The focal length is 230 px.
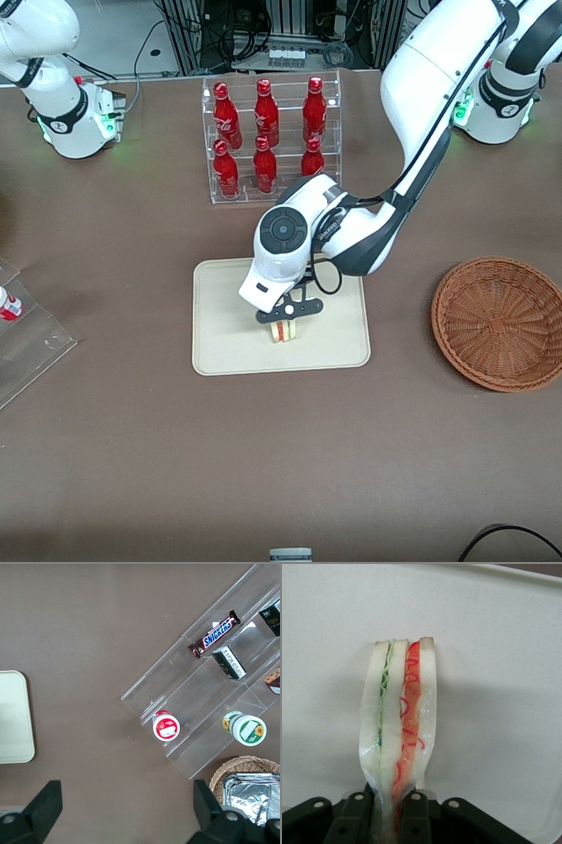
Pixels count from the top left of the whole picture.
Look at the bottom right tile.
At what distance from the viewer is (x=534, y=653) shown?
0.669 ft

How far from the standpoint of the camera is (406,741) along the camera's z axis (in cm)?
12.3

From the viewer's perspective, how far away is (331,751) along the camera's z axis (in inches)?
8.40

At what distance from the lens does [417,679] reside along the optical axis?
0.143 meters

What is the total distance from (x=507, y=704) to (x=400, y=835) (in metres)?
0.165

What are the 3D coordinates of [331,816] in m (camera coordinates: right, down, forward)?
(-0.044, 0.054, 0.106)

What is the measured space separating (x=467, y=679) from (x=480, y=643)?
0.107ft

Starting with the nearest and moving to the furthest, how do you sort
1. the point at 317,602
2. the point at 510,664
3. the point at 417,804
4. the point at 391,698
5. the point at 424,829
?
the point at 424,829 → the point at 417,804 → the point at 391,698 → the point at 317,602 → the point at 510,664

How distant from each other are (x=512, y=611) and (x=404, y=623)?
0.091 metres

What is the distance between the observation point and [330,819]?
104 mm

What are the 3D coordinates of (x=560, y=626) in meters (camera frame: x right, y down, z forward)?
(0.119, -0.066, 0.200)

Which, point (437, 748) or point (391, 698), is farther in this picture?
point (437, 748)

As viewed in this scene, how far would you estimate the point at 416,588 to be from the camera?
0.595 feet

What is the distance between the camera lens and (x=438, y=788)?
0.767 feet

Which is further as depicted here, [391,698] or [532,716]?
[532,716]

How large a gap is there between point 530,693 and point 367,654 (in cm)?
15.2

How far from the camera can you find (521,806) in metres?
0.248
